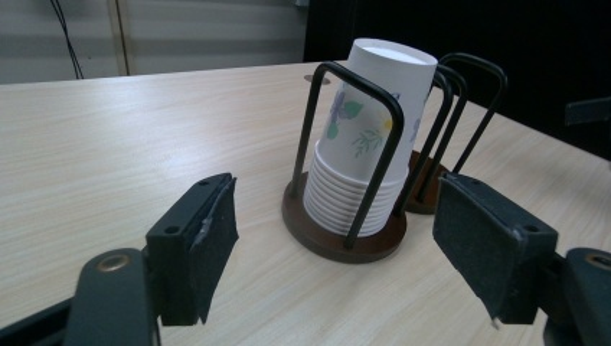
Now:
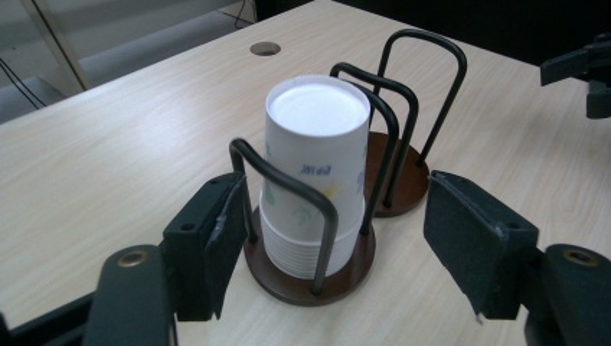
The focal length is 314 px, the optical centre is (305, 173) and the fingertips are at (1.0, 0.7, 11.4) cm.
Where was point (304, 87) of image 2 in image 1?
[381, 49]
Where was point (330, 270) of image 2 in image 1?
[365, 229]
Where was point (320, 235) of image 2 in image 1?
[372, 172]
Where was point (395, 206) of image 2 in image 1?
[427, 204]
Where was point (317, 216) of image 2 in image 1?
[375, 148]
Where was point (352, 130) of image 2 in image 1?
[423, 64]
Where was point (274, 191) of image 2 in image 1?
[340, 121]
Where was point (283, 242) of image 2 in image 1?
[331, 180]
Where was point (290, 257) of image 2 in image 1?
[333, 200]
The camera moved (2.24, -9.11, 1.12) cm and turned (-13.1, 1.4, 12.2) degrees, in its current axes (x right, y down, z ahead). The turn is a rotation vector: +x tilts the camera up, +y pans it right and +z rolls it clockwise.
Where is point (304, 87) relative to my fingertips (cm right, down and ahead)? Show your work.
Match in image 1: (381, 49)
Lens distortion: small
Without the rotation = (381, 49) rotated by (13.1, -1.4, -12.2) degrees = (343, -58)
Disparity in y = -58 - 87 = -145 px
Pixels from centre = -58 - 173 = -231 px
Depth = (focal length * move down - pixels from centre * move ahead) / disparity = (314 * (-9.11) - (-231) * 1.12) / (-145) = (-2860.54 - (-258.72)) / (-145) = -2601.82 / (-145) = 17.9 cm
Right of the camera = (x - centre x) * depth / focal length = (304 - 305) * 17.9 / 314 = -0.1 cm
Down from the camera = (y - centre y) * depth / focal length = (87 - 173) * 17.9 / 314 = -4.9 cm
Offset = (right, down, depth) - fingertips = (-0.1, -4.9, 17.9) - (1.0, 0.7, 11.4) = (-1.1, -5.6, 6.5) cm
Between the fingers? no
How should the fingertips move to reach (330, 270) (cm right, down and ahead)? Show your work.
Match in image 1: (365, 229)
Lens distortion: small
Without the rotation = (365, 229) rotated by (13.1, -1.4, -12.2) degrees = (359, 144)
Disparity in y = 144 - 270 = -126 px
Pixels from centre = 144 - 173 = -29 px
Depth = (focal length * move down - pixels from centre * move ahead) / disparity = (314 * (-9.11) - (-29) * 1.12) / (-126) = (-2860.54 - (-32.48)) / (-126) = -2828.06 / (-126) = 22.4 cm
Right of the camera = (x - centre x) * depth / focal length = (330 - 305) * 22.4 / 314 = 1.8 cm
Down from the camera = (y - centre y) * depth / focal length = (270 - 173) * 22.4 / 314 = 6.9 cm
Offset = (right, down, depth) - fingertips = (1.8, 6.9, 22.4) - (1.0, 0.7, 11.4) = (0.8, 6.2, 11.0) cm
Between the fingers? no
